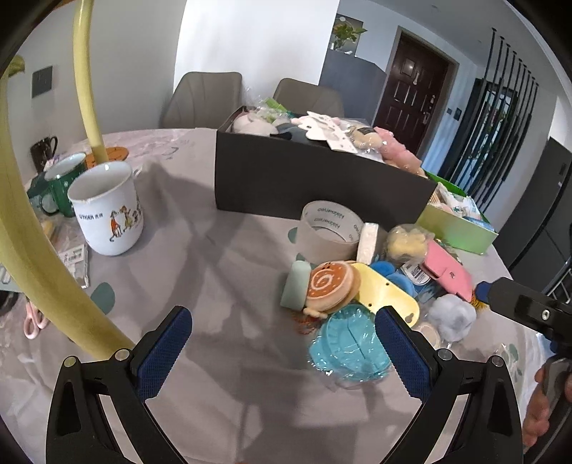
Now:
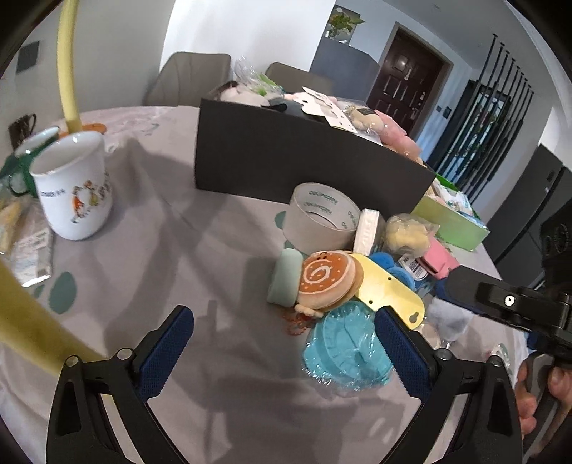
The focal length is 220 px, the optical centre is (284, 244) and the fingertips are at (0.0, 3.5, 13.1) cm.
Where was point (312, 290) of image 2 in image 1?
[318, 295]
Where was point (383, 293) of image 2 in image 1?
[381, 297]
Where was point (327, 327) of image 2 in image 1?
[330, 326]
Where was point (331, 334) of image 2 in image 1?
[334, 333]
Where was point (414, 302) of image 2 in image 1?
[410, 304]
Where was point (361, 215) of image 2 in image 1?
[363, 228]
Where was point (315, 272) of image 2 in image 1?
[320, 280]
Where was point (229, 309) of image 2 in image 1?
[248, 313]
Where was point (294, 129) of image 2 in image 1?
[300, 154]
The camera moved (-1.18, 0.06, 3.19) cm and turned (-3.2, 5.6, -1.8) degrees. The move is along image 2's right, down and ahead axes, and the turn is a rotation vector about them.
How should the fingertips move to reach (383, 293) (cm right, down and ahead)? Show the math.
Same point in image 1: (381, 297)
Lens distortion: small
Corrected for the turn = (381, 297) rotated by (3.2, -5.6, 1.8) degrees = (354, 285)
Parallax in x = 354 - 383 = -29 px
Pixels from centre = 354 - 284 = 70 px
Depth = (focal length * move right - pixels from centre * move ahead) / parallax = (220 * (-1.18) - 70 * 3.19) / (-29) = (-259.6 - 223.3) / (-29) = -482.9 / (-29) = 16.7 cm
Right of the camera ~ 8.2 cm
Down from the camera ~ 4.1 cm
Offset = (right, down, depth) - fingertips = (8.2, 4.1, 16.7) - (0.0, 3.5, 13.1) = (8.2, 0.6, 3.6) cm
Would the fingertips close on that exact spot? no
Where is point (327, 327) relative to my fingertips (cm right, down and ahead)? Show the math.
Same point in image 1: (330, 326)
Lens distortion: small
Corrected for the turn = (330, 326) rotated by (3.2, -5.6, 1.8) degrees = (305, 312)
Parallax in x = 305 - 327 = -22 px
Pixels from centre = 305 - 284 = 21 px
Depth = (focal length * move right - pixels from centre * move ahead) / parallax = (220 * (-1.18) - 21 * 3.19) / (-22) = (-259.6 - 66.99) / (-22) = -326.59 / (-22) = 14.8 cm
Right of the camera ~ 3.1 cm
Down from the camera ~ 6.0 cm
Offset = (right, down, depth) - fingertips = (3.1, 6.0, 14.8) - (0.0, 3.5, 13.1) = (3.1, 2.5, 1.7) cm
Would the fingertips close on that exact spot? no
